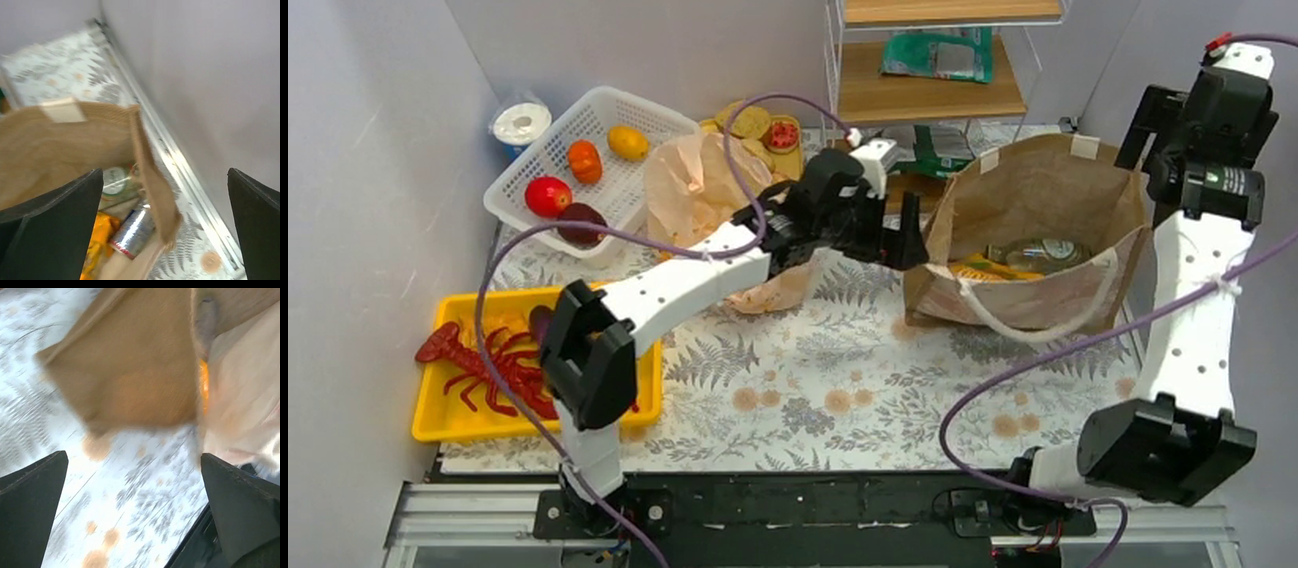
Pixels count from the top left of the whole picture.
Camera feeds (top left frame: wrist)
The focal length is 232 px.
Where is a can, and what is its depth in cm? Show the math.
Location: (132, 230)
Edge pixels: (124, 220), (149, 238)
Span in pixels = √((149 - 124)² + (238 - 220)²) = 31 px
Actual span ≈ 5.3 cm
Depth = focal length · actual span / span in pixels = 232 · 5.3 / 31 = 39.7 cm
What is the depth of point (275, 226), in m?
0.084
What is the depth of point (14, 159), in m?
0.297
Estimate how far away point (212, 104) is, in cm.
30.4
